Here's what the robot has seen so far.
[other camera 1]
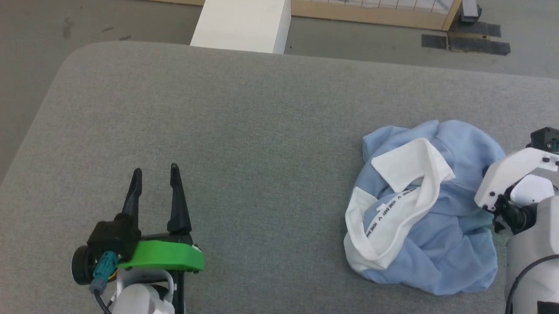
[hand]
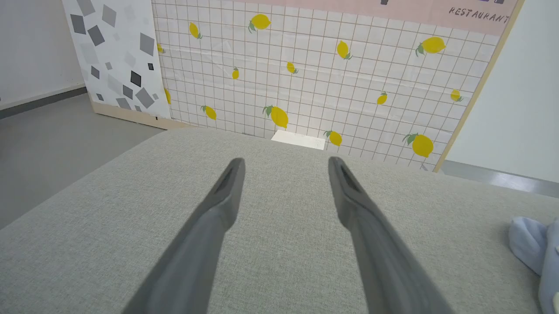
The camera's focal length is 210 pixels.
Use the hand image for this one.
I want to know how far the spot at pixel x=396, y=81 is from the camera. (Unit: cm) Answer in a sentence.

The depth of the spot at pixel x=396, y=81 is 75.5 cm.

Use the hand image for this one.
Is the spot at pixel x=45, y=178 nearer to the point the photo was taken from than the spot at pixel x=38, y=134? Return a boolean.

true

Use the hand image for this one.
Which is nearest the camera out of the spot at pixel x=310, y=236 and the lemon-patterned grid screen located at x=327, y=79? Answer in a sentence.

Of the two, the spot at pixel x=310, y=236 and the lemon-patterned grid screen located at x=327, y=79, the one nearest the camera is the spot at pixel x=310, y=236.

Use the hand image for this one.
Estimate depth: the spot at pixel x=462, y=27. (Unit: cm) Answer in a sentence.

The spot at pixel x=462, y=27 lies at roughly 63.4 cm from the camera.

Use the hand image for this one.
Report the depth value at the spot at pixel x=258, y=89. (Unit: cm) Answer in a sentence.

The distance from the camera to the spot at pixel x=258, y=89 is 90.3 cm.

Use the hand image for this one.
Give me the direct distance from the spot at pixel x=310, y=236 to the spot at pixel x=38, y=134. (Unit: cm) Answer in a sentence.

From the spot at pixel x=310, y=236 to the spot at pixel x=38, y=134 it is 152.1 cm.

